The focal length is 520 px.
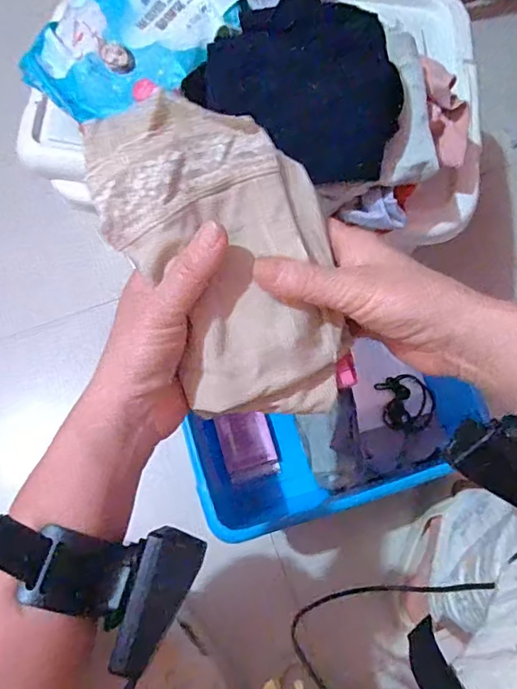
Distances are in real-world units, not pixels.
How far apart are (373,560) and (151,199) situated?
1.918 feet

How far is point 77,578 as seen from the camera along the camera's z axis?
25.3 cm

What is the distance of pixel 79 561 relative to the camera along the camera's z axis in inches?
10.05

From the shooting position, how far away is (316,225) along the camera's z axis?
12.49 inches

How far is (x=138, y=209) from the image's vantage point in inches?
11.04

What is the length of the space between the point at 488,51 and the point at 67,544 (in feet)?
3.639

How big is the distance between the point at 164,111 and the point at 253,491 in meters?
0.521

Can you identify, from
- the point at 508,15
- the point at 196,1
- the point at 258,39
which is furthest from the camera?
the point at 508,15

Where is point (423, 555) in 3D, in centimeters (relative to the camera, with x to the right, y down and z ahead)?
(21.1, 26.8, 66.4)

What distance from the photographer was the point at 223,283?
0.995ft

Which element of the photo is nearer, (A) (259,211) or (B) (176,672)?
(A) (259,211)

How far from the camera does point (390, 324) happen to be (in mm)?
280

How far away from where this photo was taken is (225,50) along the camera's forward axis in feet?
1.400

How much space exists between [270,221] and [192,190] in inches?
1.86

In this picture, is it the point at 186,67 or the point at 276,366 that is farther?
the point at 186,67

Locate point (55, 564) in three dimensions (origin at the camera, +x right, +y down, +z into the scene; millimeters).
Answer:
(-96, 104, 247)

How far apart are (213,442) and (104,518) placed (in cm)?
41.7

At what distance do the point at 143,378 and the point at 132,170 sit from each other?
11.0 cm

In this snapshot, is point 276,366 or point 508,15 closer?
point 276,366

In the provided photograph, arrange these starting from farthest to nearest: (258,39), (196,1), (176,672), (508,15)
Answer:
(508,15), (196,1), (258,39), (176,672)

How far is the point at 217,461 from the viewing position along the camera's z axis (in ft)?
2.234

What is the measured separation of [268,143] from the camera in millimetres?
305

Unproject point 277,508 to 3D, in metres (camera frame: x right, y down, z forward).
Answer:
(0.025, 0.220, 0.696)
